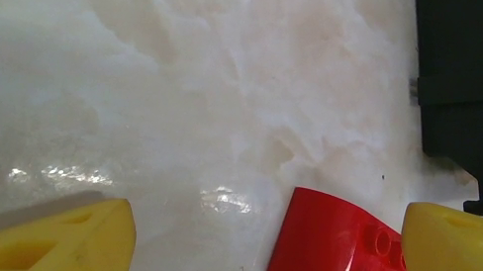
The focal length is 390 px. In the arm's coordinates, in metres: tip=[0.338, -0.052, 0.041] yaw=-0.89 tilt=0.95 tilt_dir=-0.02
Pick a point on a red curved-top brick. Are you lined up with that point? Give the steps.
Red curved-top brick: at (340, 253)
Spot straight below the gripper: (203, 209)
Offset right in the image ≈ 0.040 m
Offset up in the image ≈ -0.014 m
Image right, in the arm's axes = (cos(yaw), sin(yaw)) = (cos(-0.89), sin(-0.89)) = (0.629, -0.777)
Image up, in the arm's axes = (-sin(yaw), cos(yaw)) = (0.777, 0.629)
Move = offset right · image right + offset up · image up = 0.040 · (0.629, -0.777) + (-0.014) · (0.777, 0.629) = (0.014, -0.040) m
Goal = tip + move = (0.338, -0.052) + (0.014, -0.040) = (0.352, -0.092) m
Distance to move = √(0.014² + (-0.040)²) = 0.042 m
Lined up (within 0.02 m)? 0.042 ≥ 0.02, so no
